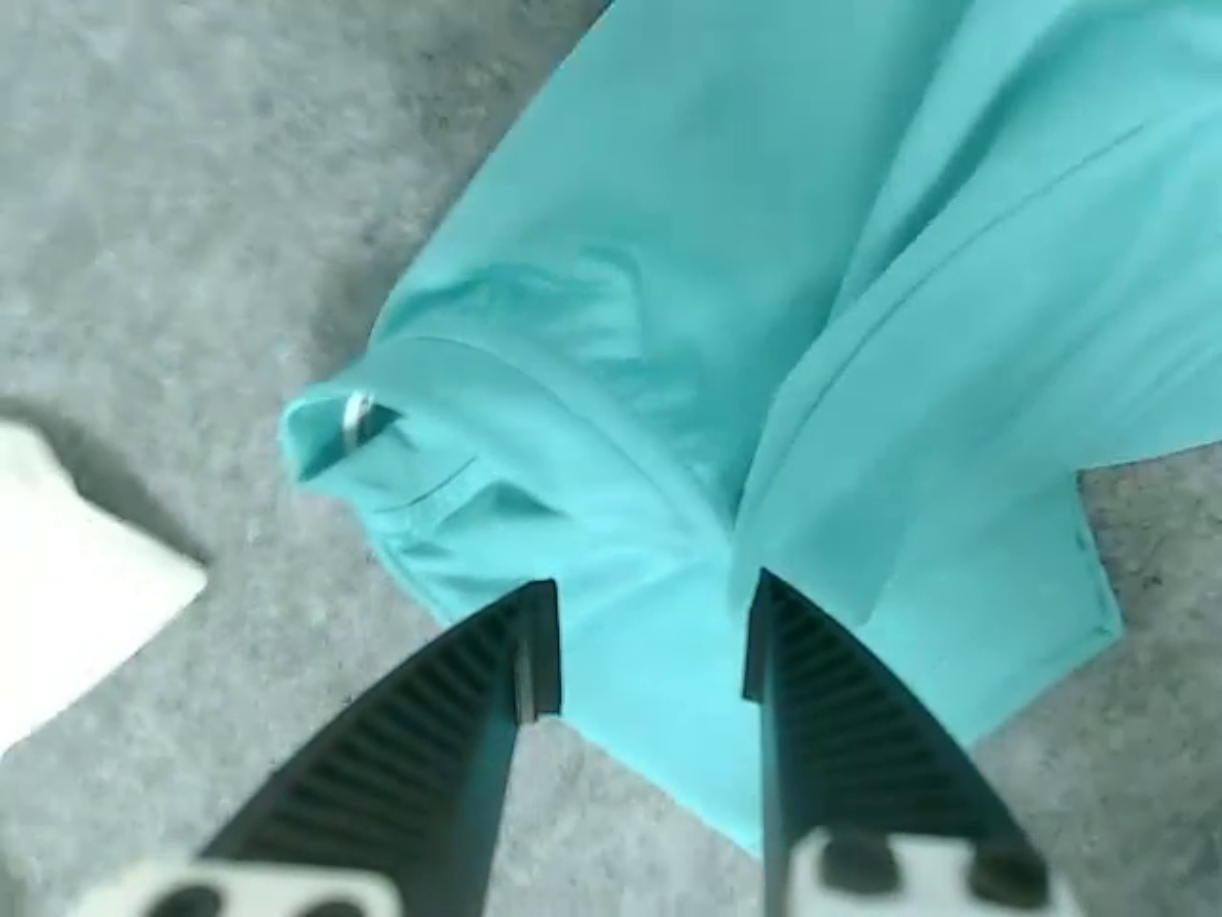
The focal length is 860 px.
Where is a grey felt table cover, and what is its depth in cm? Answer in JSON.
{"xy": [172, 230], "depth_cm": 19.5}
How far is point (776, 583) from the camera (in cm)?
13.0
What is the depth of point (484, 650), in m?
0.115
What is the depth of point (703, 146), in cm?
18.1
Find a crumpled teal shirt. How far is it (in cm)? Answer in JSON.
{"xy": [764, 287], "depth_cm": 18.9}
